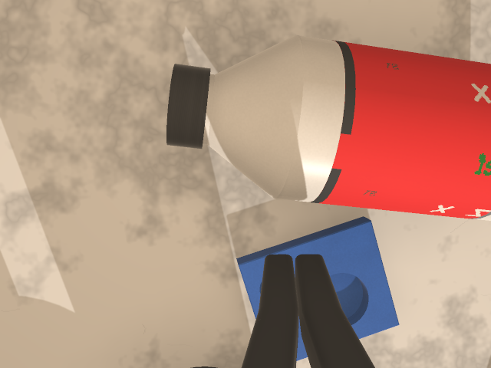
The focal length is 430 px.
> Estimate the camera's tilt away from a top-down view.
9°.
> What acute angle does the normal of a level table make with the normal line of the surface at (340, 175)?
35°.
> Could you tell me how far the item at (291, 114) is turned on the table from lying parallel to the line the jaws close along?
8°.
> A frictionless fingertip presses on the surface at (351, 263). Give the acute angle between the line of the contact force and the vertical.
0°.
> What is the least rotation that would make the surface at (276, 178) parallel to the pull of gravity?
34°.
